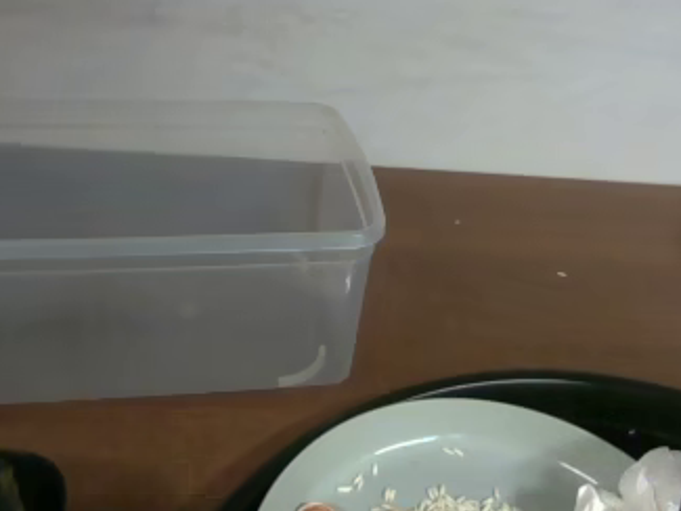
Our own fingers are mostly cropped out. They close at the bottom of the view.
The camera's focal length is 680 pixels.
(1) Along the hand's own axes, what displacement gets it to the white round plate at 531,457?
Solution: 0.081 metres right, 0.153 metres down, 0.172 metres forward
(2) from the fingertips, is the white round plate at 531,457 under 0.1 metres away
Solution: nope
